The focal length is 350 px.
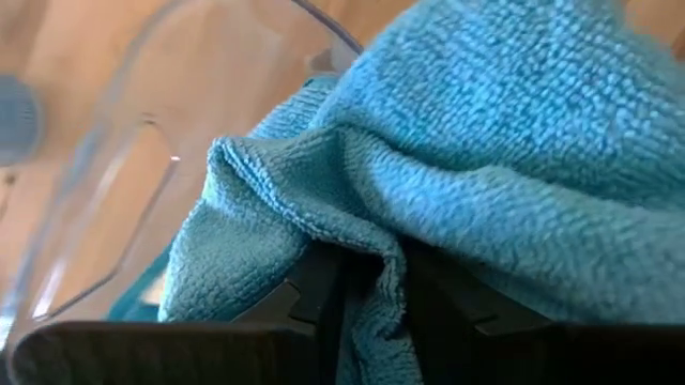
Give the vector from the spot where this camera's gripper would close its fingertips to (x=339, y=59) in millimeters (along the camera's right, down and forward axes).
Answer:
(-13, -89, 67)

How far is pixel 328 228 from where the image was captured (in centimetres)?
8.7

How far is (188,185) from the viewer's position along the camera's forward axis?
197mm

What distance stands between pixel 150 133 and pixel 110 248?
0.076 meters

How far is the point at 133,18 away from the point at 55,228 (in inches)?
5.35

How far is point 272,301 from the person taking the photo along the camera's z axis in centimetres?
6.6

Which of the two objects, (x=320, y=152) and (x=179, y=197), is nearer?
(x=320, y=152)

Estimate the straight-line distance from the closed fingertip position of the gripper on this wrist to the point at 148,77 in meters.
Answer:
0.168

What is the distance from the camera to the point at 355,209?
9.8 centimetres

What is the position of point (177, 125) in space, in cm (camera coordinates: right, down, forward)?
(-9.4, -3.9, 19.3)

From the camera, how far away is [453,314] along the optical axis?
2.63 inches

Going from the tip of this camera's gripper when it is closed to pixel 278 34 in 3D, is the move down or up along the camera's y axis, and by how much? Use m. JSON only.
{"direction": "up", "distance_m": 0.103}

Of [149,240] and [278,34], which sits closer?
[278,34]

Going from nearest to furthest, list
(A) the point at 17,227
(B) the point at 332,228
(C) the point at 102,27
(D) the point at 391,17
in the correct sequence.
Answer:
(B) the point at 332,228 → (D) the point at 391,17 → (C) the point at 102,27 → (A) the point at 17,227

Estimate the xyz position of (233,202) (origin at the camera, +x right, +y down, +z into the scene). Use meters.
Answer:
(-0.030, 0.002, 0.093)

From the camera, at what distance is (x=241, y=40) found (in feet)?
0.597

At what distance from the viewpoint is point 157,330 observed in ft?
0.112

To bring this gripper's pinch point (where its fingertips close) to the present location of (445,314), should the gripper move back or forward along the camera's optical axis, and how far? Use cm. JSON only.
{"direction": "back", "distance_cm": 3.9}

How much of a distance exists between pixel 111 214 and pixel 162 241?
0.117 ft

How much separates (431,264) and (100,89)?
0.212 m

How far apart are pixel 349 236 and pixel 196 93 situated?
14.7 centimetres

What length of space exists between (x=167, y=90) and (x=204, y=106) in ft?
0.078

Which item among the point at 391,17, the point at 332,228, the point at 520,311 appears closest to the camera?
the point at 520,311

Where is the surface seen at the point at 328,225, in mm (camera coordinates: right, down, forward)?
(-4, 7, 87)

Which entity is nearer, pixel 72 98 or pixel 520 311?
pixel 520 311

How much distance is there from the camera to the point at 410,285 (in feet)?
0.298

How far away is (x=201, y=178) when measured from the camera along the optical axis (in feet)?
0.639
